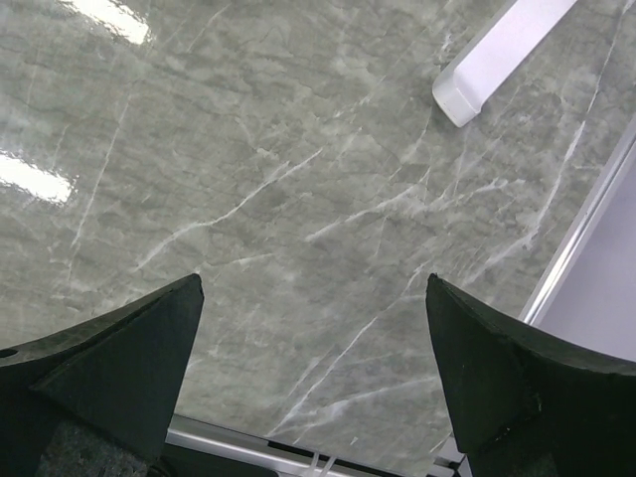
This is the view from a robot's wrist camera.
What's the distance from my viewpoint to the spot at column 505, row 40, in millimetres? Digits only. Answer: 236
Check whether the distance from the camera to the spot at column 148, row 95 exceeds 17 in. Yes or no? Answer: no
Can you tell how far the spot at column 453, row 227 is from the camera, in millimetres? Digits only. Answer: 279
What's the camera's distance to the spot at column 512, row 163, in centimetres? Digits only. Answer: 28.1
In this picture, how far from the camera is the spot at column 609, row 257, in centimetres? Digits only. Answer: 33.9
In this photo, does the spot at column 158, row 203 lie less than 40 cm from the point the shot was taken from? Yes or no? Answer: yes
